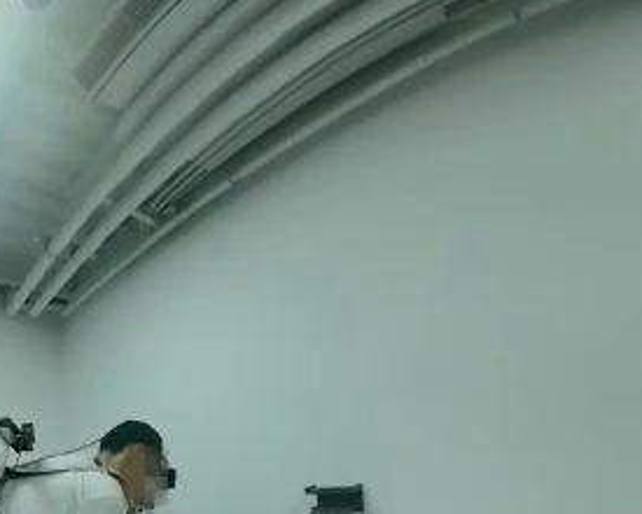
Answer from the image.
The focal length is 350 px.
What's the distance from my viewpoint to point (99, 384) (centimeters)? 192 centimeters
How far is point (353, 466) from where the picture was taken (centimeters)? 105 centimeters
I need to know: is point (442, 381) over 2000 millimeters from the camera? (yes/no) No
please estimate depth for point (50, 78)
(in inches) 55 inches
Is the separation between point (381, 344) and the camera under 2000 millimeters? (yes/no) Yes
